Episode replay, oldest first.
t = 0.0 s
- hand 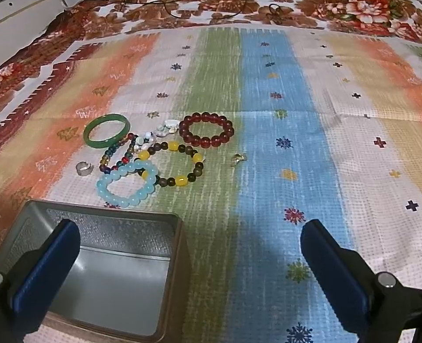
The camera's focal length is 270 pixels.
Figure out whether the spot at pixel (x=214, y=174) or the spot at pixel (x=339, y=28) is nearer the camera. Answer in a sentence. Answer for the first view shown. That's the spot at pixel (x=214, y=174).
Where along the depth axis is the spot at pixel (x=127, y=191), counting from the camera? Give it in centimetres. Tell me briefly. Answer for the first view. 30.1 cm or so.
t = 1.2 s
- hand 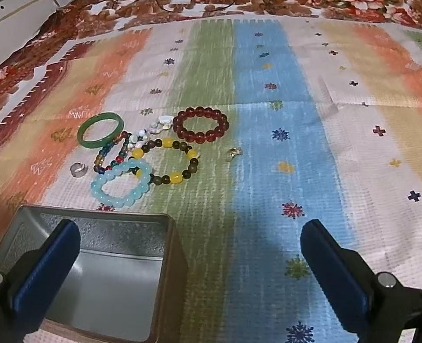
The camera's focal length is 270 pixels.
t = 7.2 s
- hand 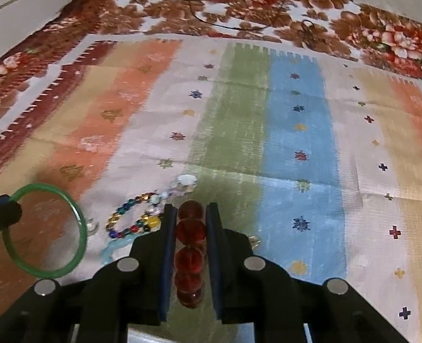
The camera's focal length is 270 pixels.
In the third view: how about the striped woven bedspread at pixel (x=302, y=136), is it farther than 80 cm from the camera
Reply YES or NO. NO
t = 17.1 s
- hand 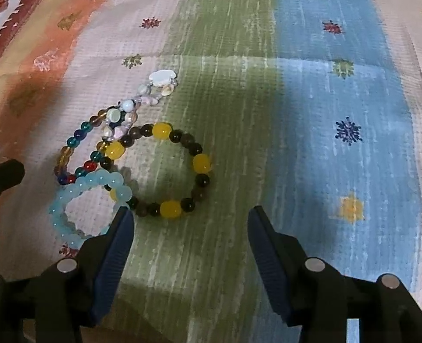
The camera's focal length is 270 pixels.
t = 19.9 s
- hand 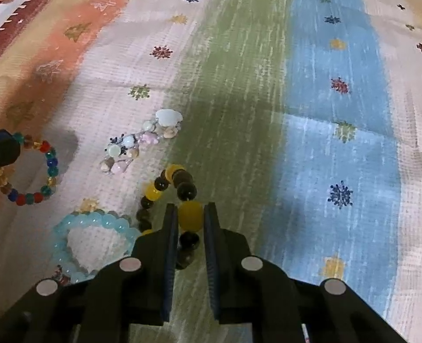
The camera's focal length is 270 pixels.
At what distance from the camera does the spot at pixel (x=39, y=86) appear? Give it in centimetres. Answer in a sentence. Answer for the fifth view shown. The depth is 25.3 cm.
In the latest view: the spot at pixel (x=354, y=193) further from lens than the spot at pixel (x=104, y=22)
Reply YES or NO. NO
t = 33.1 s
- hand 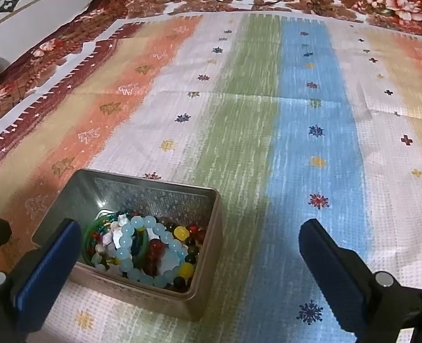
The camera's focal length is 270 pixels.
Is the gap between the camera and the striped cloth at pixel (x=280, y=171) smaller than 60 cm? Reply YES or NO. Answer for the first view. YES
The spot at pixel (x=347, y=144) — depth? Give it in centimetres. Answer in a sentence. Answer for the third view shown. That's 40.6 cm.
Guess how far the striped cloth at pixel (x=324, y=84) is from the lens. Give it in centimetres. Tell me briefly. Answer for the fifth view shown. About 24.4 cm from the camera.
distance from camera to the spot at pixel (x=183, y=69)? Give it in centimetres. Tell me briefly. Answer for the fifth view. Looks like 25.3 cm.
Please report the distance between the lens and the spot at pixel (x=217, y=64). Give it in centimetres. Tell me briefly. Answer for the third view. Around 56.2 cm.
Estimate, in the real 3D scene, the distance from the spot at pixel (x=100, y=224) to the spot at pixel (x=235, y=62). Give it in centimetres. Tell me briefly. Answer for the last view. Close to 38.3 cm.
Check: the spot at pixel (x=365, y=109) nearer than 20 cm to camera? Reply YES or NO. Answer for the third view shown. NO
